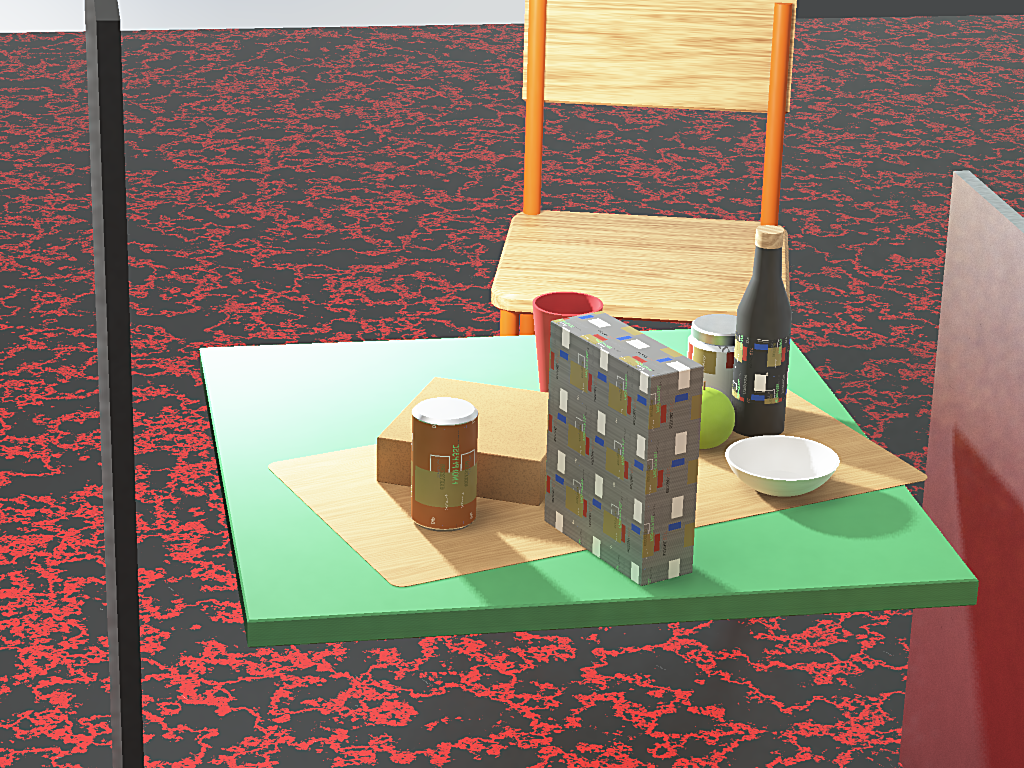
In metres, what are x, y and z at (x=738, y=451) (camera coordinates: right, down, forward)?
(0.240, 0.072, 2.724)

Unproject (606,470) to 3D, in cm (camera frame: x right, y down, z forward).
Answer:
(9.2, 8.4, 249.0)

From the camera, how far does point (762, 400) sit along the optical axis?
9.218ft

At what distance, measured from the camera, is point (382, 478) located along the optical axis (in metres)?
2.686

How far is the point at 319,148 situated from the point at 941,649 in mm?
3089

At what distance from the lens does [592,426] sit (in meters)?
2.497

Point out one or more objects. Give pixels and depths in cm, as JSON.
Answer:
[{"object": "box", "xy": [623, 446], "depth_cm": 245.6}, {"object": "can", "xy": [444, 464], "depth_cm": 254.7}]

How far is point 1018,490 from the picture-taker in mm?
2967

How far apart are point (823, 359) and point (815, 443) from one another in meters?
2.121

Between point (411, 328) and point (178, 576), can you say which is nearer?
point (178, 576)

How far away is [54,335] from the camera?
4849 millimetres

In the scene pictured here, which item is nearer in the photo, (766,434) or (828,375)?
(766,434)

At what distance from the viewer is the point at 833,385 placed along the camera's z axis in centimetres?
471.0

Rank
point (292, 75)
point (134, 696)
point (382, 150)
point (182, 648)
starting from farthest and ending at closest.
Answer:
point (292, 75) > point (382, 150) > point (182, 648) > point (134, 696)

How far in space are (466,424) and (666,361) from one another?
228 millimetres

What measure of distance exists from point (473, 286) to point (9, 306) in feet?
3.007

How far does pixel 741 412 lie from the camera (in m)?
2.824

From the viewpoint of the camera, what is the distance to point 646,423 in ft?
7.922
